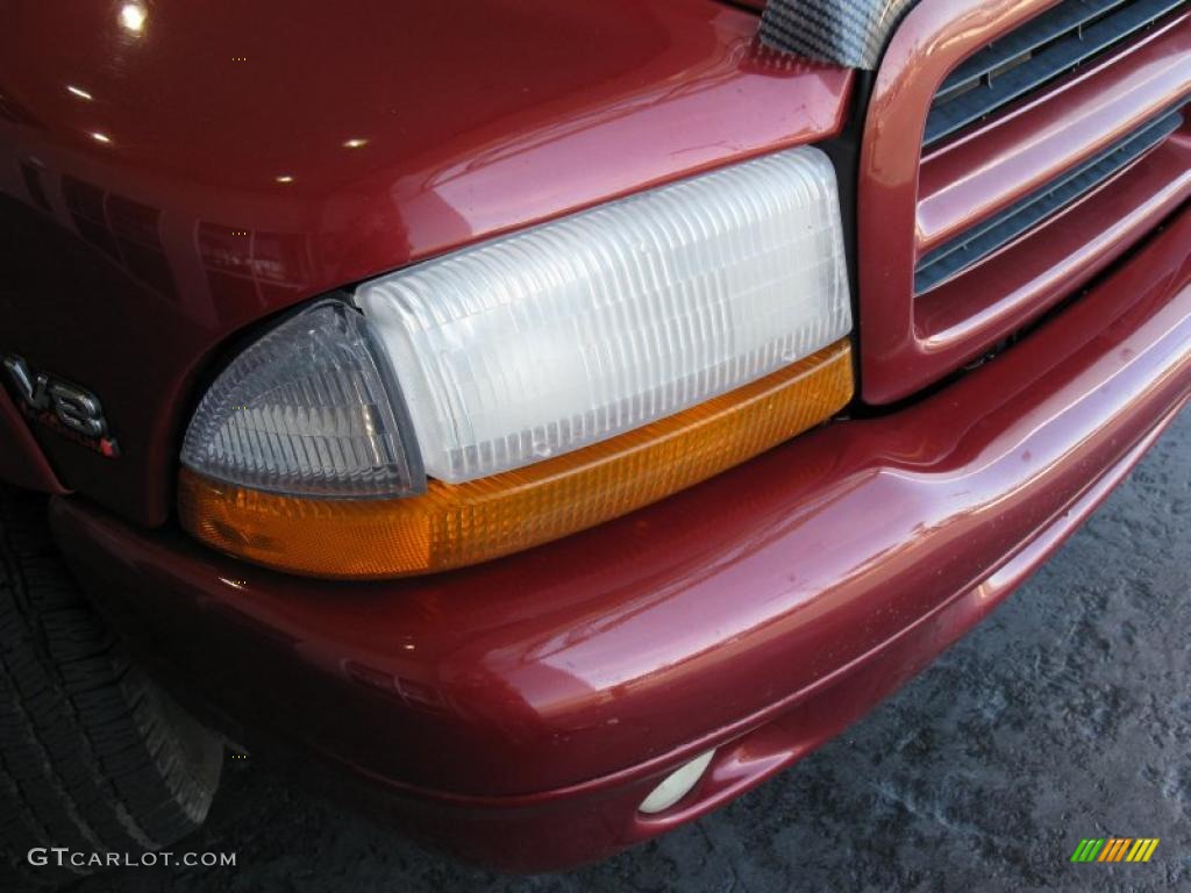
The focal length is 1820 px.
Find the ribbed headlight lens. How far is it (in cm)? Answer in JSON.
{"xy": [533, 381], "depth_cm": 110.2}
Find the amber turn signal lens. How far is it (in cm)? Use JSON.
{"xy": [522, 488], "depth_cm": 112.0}
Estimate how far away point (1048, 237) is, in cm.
137.5
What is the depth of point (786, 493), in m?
1.187
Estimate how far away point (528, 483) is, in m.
1.124
